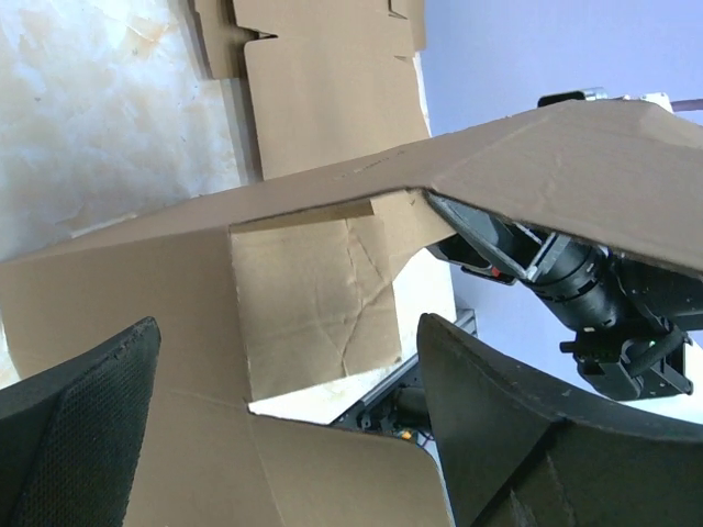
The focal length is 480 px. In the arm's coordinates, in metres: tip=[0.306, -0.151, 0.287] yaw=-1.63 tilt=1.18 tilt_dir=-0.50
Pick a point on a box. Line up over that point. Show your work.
Box: at (180, 286)
Where the gripper would land: (272, 324)
Gap right in the image ≈ -0.015 m
Gap up in the image ≈ 0.013 m
Image right, in the arm's axes = (cos(yaw), sin(yaw)) = (cos(-1.63), sin(-1.63)) = (-0.059, -0.998)
Image up, in the arm's axes = (-sin(yaw), cos(yaw)) = (0.998, -0.059)
Move = gap right * image right + gap up * image up = -0.015 * (-0.059, -0.998) + 0.013 * (0.998, -0.059) = (0.014, 0.014) m
Goal = tip + move = (0.306, -0.151) + (0.014, 0.014) = (0.320, -0.137) m
Distance to move = sqrt(0.014^2 + 0.014^2) = 0.01980 m
Lined up before moving (within 0.02 m)? 0.01980 < 0.02, so yes
